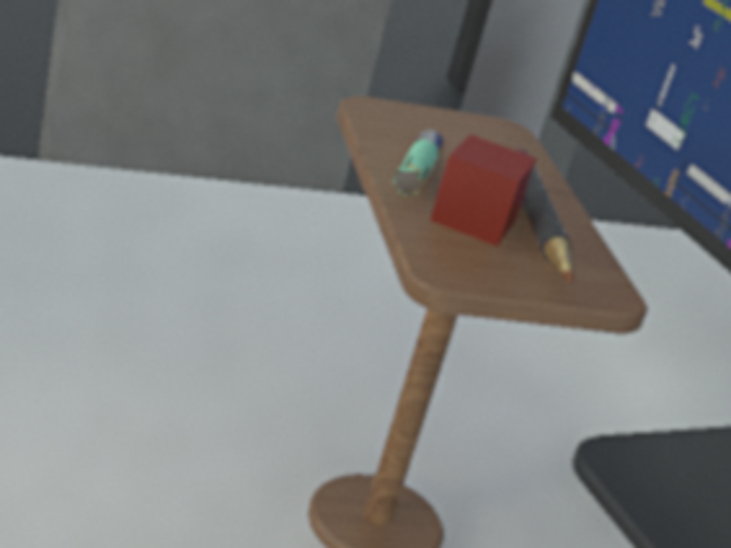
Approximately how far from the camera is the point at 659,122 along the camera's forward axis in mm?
721

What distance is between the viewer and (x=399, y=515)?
581mm

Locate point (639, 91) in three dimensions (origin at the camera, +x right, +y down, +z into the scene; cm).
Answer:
(15.0, -9.9, 73.6)

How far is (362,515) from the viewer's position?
1.886 feet

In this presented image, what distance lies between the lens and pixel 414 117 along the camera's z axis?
0.557 meters

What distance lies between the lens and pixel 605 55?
0.762 metres

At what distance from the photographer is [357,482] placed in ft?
1.952

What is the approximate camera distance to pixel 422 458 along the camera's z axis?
2.090ft

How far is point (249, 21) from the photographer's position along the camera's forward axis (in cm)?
167.5

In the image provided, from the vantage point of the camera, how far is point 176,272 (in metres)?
0.735
